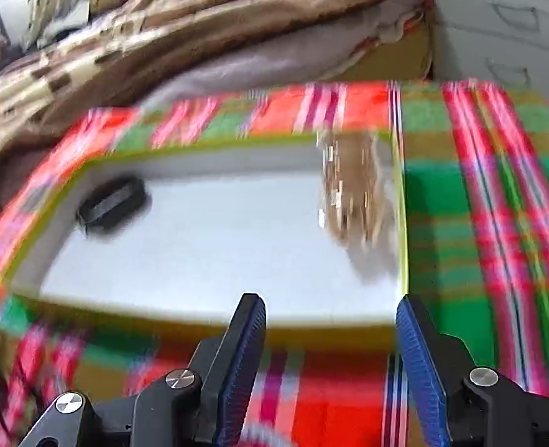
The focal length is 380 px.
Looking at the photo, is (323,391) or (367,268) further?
(367,268)

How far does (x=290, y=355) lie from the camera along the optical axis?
0.612 feet

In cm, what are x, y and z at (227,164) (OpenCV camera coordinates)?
(-3.7, -4.6, 29.7)

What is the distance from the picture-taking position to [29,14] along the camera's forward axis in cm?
175.6

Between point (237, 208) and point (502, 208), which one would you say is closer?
point (502, 208)

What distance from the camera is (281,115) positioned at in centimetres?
34.7

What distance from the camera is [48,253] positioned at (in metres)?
0.282

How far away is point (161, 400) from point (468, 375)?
0.066 m

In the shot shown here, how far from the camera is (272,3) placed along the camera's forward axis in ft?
2.107

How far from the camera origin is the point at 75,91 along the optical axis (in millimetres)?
555

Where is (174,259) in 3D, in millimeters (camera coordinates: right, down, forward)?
(-67, 24, 251)

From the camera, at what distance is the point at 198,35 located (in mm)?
609

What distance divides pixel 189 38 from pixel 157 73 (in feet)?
0.321

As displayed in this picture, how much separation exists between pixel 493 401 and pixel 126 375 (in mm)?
192

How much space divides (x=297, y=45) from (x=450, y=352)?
0.634 m

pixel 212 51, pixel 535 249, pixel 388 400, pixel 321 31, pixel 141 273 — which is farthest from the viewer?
pixel 321 31

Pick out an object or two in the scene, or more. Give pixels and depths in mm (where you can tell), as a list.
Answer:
- grey bedside cabinet [516,22]: 586 mm
- black band [112,198]
- plaid cloth [516,239]: 196 mm

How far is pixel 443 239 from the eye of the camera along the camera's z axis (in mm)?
214
